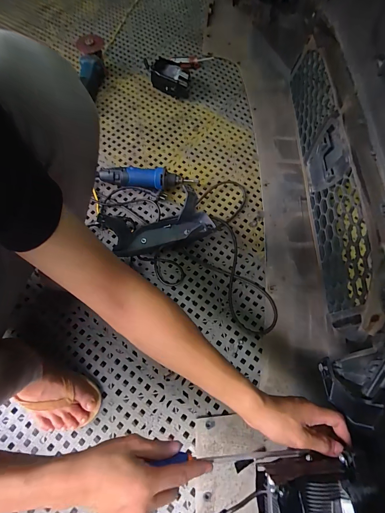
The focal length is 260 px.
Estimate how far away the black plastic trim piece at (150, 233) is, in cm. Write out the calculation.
Edge pixels: (113, 250), (210, 217)
True size across the line of sight: about 27.0 cm
Size in the image = sqrt((210 - 113)^2 + (250 - 217)^2) = 102 px
Distance = focal length * true size / size in the image = 260 * 27.0 / 102 = 68.8 cm
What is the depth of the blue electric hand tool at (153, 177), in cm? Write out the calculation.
Edge pixels: (97, 178), (197, 180)
True size across the line of sight: about 29.2 cm
Size in the image = sqrt((197 - 97)^2 + (180 - 178)^2) = 100 px
Distance = focal length * true size / size in the image = 260 * 29.2 / 100 = 75.9 cm
